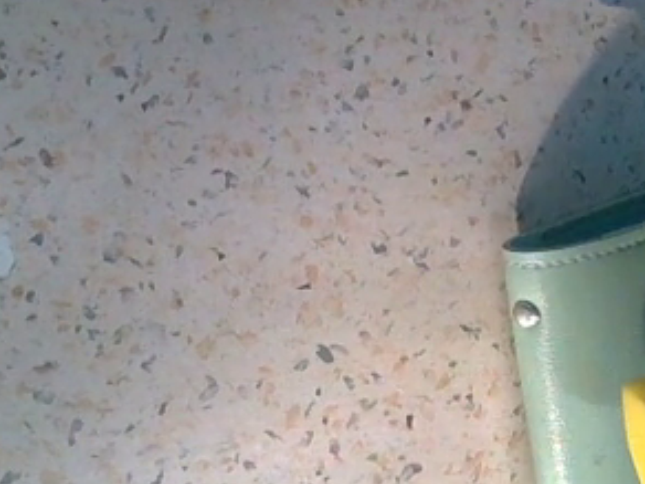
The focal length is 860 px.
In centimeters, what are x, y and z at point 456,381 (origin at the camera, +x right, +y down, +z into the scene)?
(3.2, 3.3, 21.2)

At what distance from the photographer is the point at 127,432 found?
0.570 ft

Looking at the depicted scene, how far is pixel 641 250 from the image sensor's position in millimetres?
206

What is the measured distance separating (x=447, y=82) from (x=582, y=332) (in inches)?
2.65

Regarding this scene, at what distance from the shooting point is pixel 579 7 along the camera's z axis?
0.22 m

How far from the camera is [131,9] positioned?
16.3 cm

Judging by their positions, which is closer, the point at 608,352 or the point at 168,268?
the point at 168,268

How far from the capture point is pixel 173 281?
0.572 ft

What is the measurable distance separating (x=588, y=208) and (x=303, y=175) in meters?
0.09

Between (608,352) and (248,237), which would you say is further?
(608,352)

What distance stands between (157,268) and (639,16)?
0.15 metres

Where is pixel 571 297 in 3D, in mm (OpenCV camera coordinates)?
(59, 13, 204)

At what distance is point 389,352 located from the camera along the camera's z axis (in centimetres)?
20.2

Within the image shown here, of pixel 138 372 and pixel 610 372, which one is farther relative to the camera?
pixel 610 372

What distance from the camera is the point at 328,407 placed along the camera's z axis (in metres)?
0.20

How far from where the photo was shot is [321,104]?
0.18 meters

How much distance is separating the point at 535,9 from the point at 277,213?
86 millimetres
